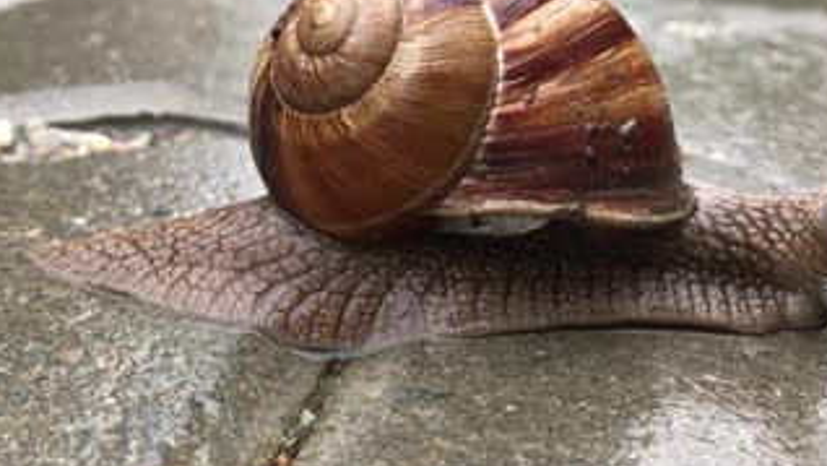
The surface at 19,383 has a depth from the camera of 0.153m.
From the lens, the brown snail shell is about 0.169m away.
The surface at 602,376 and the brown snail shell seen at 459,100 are 0.029m apart.
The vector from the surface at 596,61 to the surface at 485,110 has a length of 0.011m.
